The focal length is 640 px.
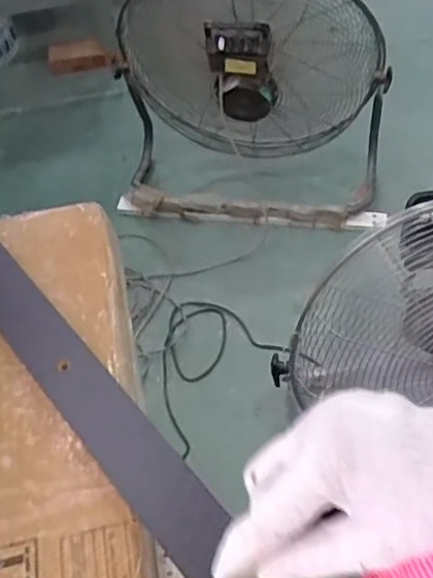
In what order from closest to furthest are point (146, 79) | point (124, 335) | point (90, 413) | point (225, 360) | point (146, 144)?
1. point (90, 413)
2. point (124, 335)
3. point (225, 360)
4. point (146, 79)
5. point (146, 144)

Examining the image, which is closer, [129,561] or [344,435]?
[344,435]

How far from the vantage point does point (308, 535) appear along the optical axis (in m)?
0.301

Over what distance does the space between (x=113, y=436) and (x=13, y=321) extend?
11.6 cm

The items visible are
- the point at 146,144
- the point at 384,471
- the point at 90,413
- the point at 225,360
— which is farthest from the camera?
the point at 146,144

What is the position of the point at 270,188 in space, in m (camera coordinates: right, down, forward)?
(0.141, -0.260, 1.636)

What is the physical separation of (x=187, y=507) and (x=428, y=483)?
0.131 meters

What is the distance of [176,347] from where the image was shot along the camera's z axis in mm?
1318

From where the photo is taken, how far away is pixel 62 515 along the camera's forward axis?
37.4cm

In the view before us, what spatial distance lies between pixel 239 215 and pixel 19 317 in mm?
1088

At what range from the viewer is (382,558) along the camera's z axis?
287 mm

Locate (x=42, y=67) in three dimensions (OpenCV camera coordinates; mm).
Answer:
(-482, -621, 1832)

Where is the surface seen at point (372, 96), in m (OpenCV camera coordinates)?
(0.347, -0.428, 1.391)

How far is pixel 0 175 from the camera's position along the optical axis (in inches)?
63.93

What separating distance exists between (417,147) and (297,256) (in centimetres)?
48.0

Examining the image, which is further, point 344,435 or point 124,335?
point 124,335

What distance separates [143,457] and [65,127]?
1438 millimetres

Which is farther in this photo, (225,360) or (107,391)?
(225,360)

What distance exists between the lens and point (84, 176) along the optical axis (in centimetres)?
166.3

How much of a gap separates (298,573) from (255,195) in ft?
4.646

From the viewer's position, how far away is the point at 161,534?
34.0 centimetres

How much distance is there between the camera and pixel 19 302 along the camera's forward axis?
44.8 cm

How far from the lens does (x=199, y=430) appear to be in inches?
46.54
